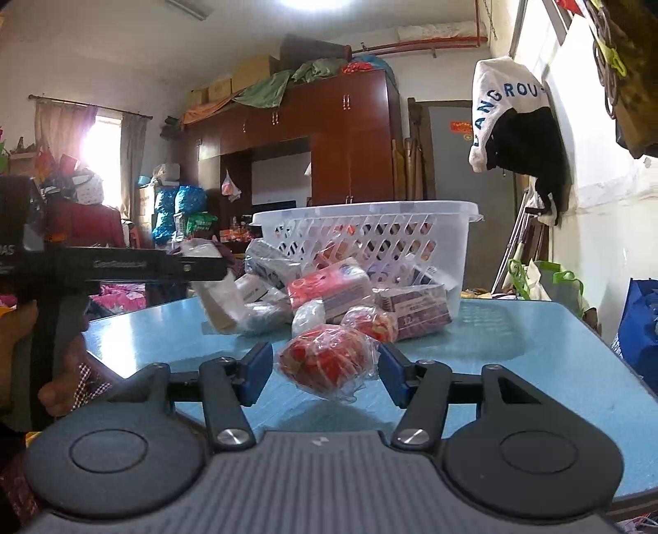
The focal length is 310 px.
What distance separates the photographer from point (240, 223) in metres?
3.47

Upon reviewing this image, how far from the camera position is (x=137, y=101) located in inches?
120.38

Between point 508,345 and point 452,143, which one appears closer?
point 508,345

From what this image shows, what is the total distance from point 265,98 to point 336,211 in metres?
3.10

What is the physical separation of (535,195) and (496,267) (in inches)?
56.72

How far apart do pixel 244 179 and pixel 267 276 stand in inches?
137.77

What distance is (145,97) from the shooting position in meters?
3.15

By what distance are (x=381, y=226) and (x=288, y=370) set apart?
21.5cm

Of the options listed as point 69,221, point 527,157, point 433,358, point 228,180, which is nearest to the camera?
point 433,358

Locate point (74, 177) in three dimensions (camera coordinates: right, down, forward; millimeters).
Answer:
(-2561, -983, 2220)

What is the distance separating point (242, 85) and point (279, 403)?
3.70 m

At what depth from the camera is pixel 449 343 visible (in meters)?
0.26

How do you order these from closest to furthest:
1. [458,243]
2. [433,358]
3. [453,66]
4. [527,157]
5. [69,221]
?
[433,358], [458,243], [527,157], [69,221], [453,66]

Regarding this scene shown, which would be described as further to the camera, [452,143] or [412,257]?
[452,143]

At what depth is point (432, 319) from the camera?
0.897ft

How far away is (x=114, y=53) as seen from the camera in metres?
2.32

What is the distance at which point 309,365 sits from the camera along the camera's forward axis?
0.408ft

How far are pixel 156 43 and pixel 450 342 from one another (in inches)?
162.21

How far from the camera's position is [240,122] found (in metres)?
3.02

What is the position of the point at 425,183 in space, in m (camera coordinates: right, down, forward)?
(0.953, -0.859, 2.729)

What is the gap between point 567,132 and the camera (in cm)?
90.9

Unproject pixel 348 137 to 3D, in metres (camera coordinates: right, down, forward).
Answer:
(0.200, -1.219, 2.553)

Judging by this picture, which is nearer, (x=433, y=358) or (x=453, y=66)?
(x=433, y=358)
